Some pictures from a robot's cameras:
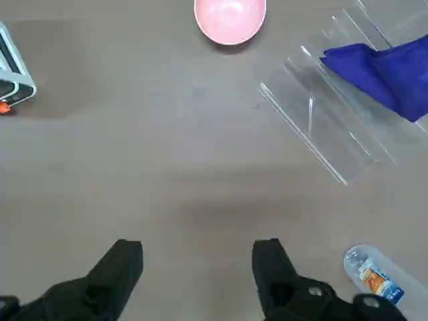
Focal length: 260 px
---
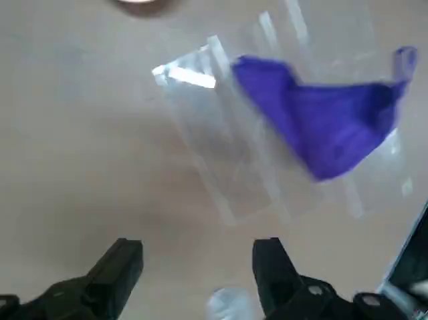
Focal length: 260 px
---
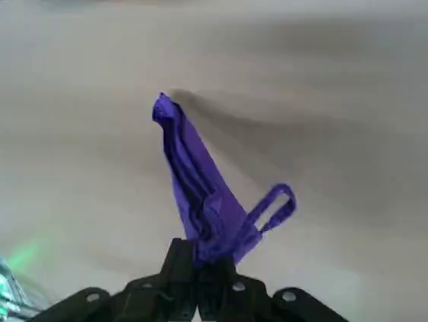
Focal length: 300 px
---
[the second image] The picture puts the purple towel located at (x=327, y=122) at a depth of 0.31 metres.
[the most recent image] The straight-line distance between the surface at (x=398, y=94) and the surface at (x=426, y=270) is 0.26 metres.
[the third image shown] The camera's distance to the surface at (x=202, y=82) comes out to 0.36 metres.
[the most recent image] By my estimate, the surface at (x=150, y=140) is 0.43 metres from the camera.
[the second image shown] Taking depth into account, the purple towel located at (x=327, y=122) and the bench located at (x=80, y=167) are 0.38 metres apart.
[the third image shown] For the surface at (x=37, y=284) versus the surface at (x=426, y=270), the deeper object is the surface at (x=37, y=284).
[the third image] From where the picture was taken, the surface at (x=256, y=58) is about 0.33 metres away.
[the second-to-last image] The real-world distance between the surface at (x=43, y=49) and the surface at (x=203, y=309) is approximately 0.55 metres.
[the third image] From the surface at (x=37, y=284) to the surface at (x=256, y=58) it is 0.79 metres.
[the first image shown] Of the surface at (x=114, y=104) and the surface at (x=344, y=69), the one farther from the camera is the surface at (x=114, y=104).
